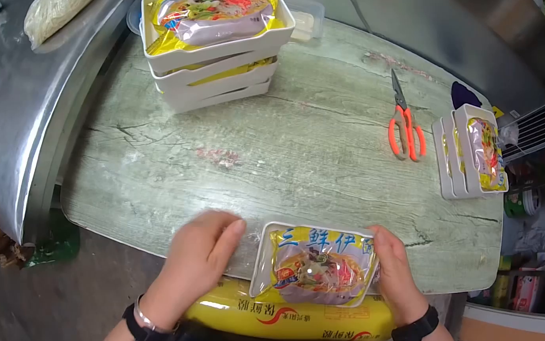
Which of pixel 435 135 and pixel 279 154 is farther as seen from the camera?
pixel 435 135

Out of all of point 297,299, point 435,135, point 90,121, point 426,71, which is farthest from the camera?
point 426,71

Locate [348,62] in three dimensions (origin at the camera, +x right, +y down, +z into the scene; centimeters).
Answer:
(15.6, -21.9, 44.3)

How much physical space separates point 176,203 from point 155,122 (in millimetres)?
142

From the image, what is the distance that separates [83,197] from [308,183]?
1.229 ft

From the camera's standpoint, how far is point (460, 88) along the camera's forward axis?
0.466m

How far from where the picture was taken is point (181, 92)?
29.4 cm

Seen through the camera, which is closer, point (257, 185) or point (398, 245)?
point (398, 245)

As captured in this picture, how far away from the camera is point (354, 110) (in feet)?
1.361

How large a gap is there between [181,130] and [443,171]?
490 millimetres

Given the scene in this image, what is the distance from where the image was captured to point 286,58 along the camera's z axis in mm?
425

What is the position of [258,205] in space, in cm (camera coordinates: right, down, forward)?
(-2.1, 5.2, 35.5)

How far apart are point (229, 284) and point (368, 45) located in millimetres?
547

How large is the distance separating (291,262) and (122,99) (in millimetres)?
393

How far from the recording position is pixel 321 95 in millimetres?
412

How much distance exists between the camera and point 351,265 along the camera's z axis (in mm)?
286

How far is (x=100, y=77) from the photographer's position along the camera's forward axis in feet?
1.199

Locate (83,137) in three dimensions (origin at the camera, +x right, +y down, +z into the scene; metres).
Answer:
(-0.340, -0.060, 0.338)

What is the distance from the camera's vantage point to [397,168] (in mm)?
399

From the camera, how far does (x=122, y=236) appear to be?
12.47 inches

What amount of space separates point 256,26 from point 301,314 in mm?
368

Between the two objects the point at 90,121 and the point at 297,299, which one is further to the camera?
the point at 90,121

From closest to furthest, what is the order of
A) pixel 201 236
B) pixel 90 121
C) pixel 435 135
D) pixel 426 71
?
pixel 201 236 < pixel 90 121 < pixel 435 135 < pixel 426 71
